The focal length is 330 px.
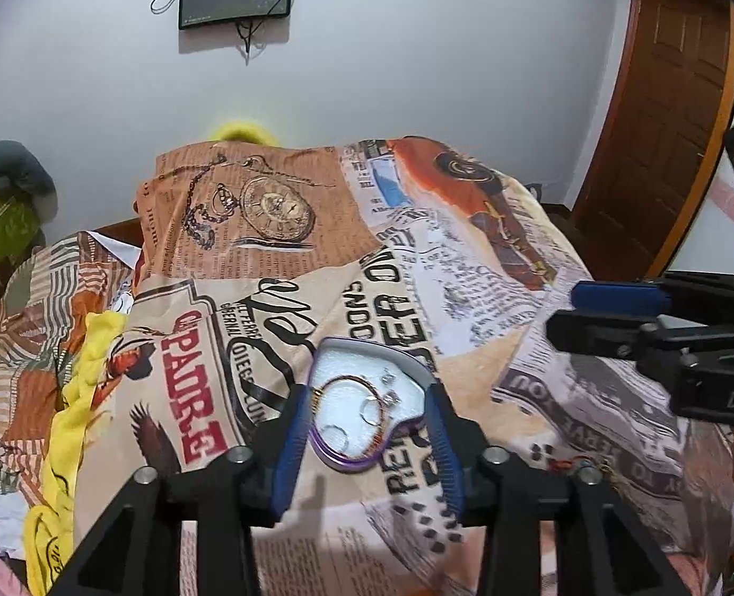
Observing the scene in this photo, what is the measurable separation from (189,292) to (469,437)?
0.409 m

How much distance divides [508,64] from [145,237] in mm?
1662

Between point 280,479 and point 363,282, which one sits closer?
point 280,479

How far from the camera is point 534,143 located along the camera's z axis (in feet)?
5.113

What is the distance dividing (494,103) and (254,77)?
1.120 metres

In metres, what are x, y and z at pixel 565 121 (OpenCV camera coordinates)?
(1.190, -1.082, 1.487)

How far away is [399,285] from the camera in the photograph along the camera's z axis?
0.346 m

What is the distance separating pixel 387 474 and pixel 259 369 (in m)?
0.130

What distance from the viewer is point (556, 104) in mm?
1392

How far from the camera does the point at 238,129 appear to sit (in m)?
1.096

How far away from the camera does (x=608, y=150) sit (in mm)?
1472

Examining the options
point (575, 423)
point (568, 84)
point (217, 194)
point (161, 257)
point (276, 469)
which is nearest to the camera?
point (276, 469)

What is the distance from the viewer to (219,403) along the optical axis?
223 mm

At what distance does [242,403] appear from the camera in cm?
23.0

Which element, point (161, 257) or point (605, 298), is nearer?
point (605, 298)

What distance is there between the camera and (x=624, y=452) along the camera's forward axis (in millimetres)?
182

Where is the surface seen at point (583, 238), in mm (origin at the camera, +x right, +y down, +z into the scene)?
(1431, -410, 1798)

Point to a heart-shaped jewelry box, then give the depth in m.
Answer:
(368,393), 0.231 m

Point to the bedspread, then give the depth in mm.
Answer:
[474,299], 336 mm

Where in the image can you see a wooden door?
(671, 118)
